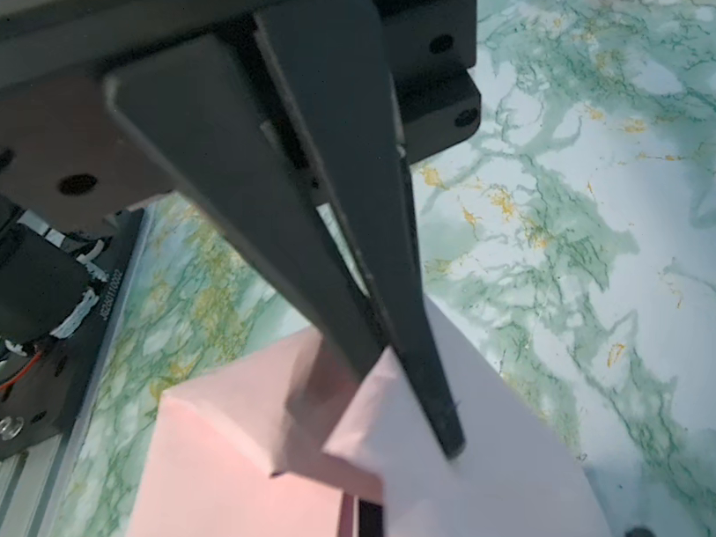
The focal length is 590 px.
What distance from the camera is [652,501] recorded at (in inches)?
8.36

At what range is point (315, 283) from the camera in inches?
4.32

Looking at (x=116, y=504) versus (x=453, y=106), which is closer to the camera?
(x=453, y=106)

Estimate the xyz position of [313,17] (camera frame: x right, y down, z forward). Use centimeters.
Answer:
(-0.7, -4.1, 10.9)

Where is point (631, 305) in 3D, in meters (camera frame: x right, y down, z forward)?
(0.130, 0.018, 0.263)

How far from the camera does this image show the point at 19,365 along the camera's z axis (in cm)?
50.5

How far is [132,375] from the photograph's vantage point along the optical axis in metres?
0.449

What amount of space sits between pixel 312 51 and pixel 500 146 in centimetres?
29.8

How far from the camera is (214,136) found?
10.9 centimetres

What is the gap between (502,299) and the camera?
12.24 inches

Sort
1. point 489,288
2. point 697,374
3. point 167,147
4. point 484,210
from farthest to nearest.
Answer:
point 484,210, point 489,288, point 697,374, point 167,147

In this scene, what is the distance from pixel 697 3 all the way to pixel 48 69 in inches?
15.88

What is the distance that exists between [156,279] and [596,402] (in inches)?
14.13

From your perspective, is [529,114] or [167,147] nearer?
[167,147]

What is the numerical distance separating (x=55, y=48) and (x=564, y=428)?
217 mm

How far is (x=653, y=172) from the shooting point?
0.981 feet

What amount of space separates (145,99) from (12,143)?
24mm

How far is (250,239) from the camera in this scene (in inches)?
4.32

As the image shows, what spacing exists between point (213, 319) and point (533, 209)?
0.223m

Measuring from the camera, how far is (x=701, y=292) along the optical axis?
24.3cm

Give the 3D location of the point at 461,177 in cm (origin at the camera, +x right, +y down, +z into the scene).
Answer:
(6.9, -5.6, 38.9)

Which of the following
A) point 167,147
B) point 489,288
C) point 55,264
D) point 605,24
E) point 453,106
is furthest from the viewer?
point 55,264
